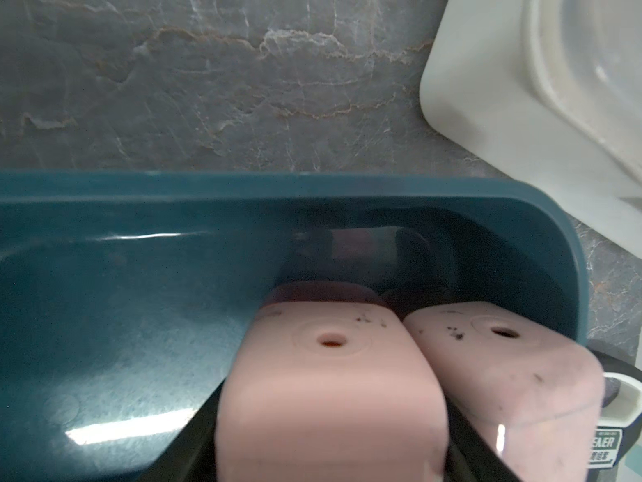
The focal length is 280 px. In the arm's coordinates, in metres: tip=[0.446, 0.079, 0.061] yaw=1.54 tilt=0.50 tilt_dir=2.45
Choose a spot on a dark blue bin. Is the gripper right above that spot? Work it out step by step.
Dark blue bin: pixel (106, 278)
Where the gripper would land: (299, 342)
Error right in the image ≈ -0.078 m
Error up in the image ≈ 0.035 m
Image right, in the arm's axes = (cos(yaw), sin(yaw)) = (cos(1.54), sin(1.54)) = (0.031, 1.000)
Image up, in the arm's axes = (-sin(yaw), cos(yaw)) = (-1.000, 0.031)
Move = error right × image right + error up × image up = -0.078 × (0.031, 1.000) + 0.035 × (-1.000, 0.031) = (-0.037, -0.077) m
Goal = tip + move = (0.446, 0.079) + (-0.037, -0.077) = (0.409, 0.002) m
Length of the move = √((-0.037)² + (-0.077)²) = 0.085 m
Lined up (within 0.02 m)? 0.085 ≥ 0.02, so no
